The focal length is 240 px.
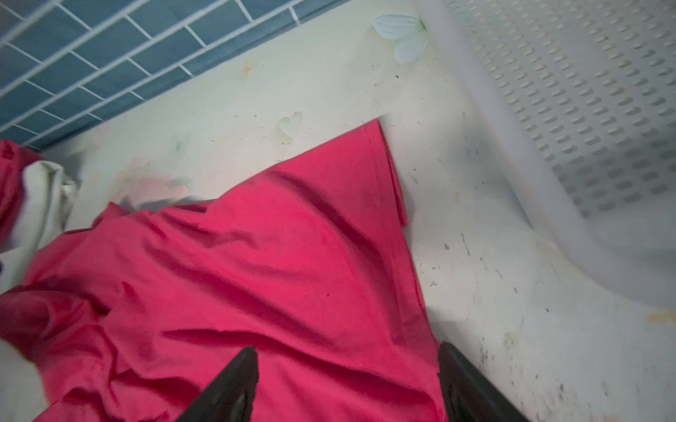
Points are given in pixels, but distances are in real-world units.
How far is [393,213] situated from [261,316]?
6.29 inches

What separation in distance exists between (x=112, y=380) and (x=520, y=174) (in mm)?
426

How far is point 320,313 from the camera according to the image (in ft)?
0.732

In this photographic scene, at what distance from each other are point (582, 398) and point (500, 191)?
0.145 meters

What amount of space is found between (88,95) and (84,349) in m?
0.429

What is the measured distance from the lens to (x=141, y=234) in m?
0.284

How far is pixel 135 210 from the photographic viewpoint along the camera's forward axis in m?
0.360

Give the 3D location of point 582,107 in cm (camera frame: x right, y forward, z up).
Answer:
(19.7, 19.6, 8.7)

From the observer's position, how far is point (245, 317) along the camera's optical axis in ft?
0.778

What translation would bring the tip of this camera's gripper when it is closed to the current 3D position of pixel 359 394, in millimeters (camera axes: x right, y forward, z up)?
(14, 97, -81)

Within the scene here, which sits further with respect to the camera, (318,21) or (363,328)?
(318,21)

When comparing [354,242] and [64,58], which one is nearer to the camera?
[354,242]

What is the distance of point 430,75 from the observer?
0.252 meters

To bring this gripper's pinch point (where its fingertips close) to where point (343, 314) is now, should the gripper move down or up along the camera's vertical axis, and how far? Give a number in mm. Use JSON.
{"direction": "down", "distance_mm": 30}

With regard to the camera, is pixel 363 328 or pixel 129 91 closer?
pixel 363 328

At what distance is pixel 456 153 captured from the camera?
224mm

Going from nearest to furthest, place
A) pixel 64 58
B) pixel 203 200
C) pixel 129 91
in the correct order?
pixel 203 200, pixel 64 58, pixel 129 91

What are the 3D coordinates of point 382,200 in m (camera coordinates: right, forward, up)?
(0.038, 0.227, 0.017)

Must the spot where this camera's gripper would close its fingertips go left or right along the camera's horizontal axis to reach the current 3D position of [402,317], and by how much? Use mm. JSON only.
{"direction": "right", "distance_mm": 51}

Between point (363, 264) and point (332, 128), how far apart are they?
0.154 metres

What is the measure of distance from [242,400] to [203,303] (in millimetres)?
217

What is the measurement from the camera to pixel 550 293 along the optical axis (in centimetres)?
17.7

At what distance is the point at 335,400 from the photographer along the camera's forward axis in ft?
0.656

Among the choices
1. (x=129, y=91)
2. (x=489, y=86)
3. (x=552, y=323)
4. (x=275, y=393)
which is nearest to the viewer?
(x=489, y=86)

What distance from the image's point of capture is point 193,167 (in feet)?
1.116

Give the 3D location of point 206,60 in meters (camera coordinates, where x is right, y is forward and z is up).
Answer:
(-0.235, 0.409, 0.257)

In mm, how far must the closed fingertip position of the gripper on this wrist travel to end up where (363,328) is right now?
123
